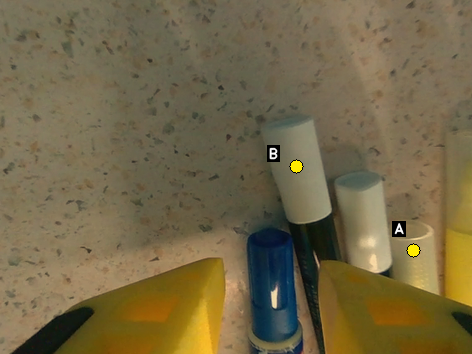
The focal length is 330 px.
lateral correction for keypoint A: Right.
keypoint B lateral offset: Right: 0.007 meters.
